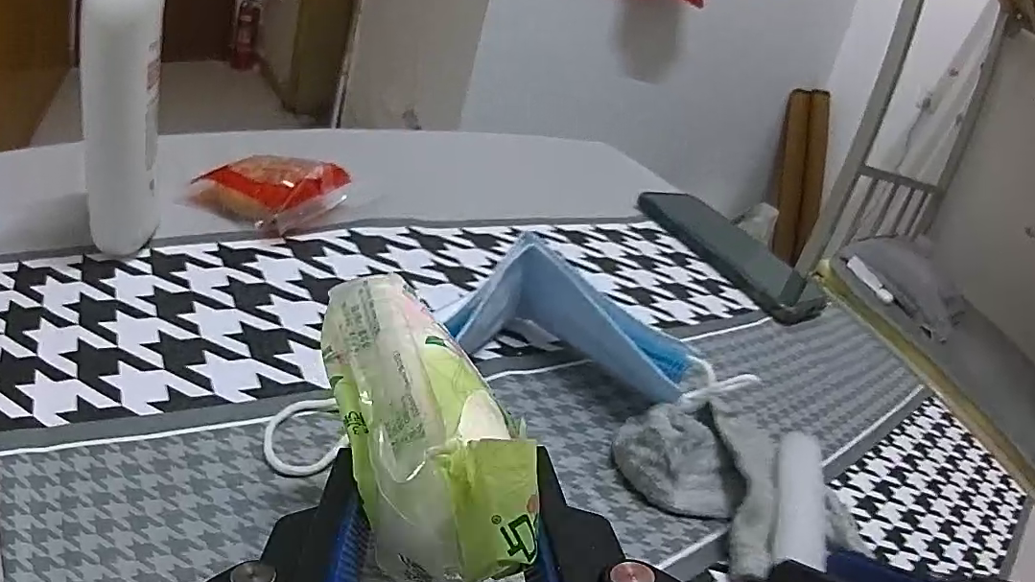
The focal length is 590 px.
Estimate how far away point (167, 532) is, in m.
0.16
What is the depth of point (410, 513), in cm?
9.9
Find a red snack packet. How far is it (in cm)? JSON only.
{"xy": [271, 187], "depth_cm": 30.9}
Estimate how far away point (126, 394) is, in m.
0.20
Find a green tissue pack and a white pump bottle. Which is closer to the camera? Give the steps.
Green tissue pack: pixel (425, 441), depth ≈ 10.4 cm
White pump bottle: pixel (121, 96), depth ≈ 22.0 cm
Depths: 10.4 < 22.0
Closer: green tissue pack
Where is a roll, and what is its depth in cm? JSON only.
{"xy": [800, 499], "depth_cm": 19.8}
